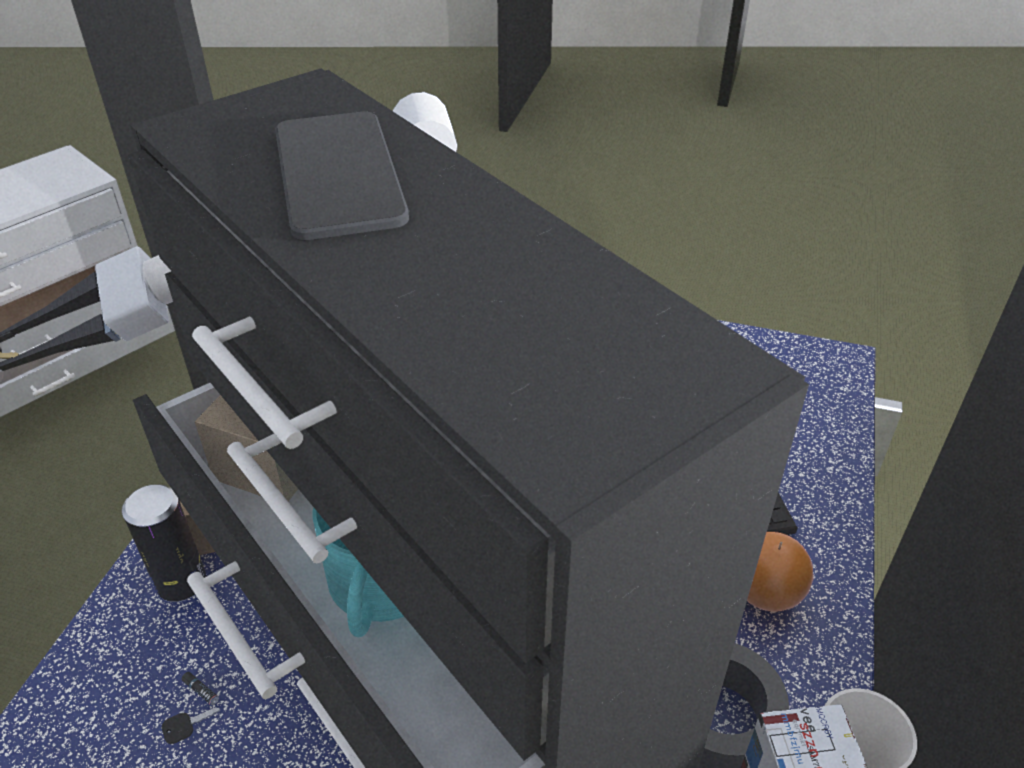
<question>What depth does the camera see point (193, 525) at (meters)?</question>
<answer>roughly 0.993 m</answer>
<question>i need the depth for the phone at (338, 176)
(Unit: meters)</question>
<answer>roughly 0.590 m</answer>
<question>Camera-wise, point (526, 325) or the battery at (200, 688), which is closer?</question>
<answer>point (526, 325)</answer>
